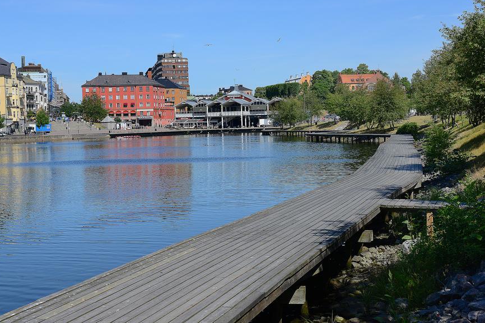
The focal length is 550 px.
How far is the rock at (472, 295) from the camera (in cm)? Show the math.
Opposite edges: (461, 298), (480, 293)
Physical size ≈ 32.0 cm
Size in pixels = √((480 − 461)² + (298 − 293)²) = 20 px
Depth = focal length × physical size / size in pixels = 550 × 32.0 / 20 = 880.0 cm
